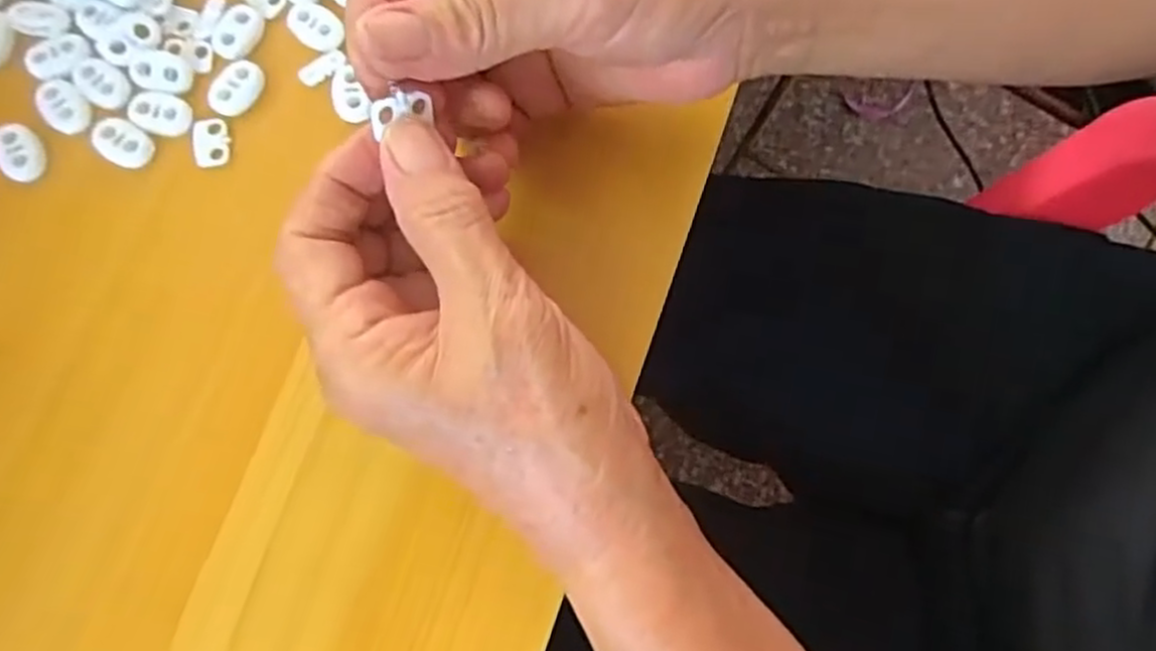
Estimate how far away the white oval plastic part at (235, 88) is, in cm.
27.9
